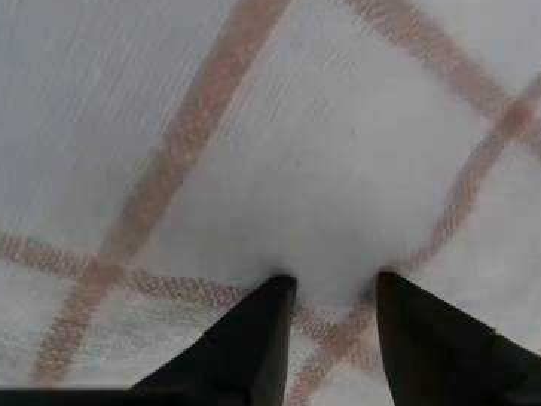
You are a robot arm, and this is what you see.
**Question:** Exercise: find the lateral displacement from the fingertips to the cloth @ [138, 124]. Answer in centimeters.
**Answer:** left 3.6

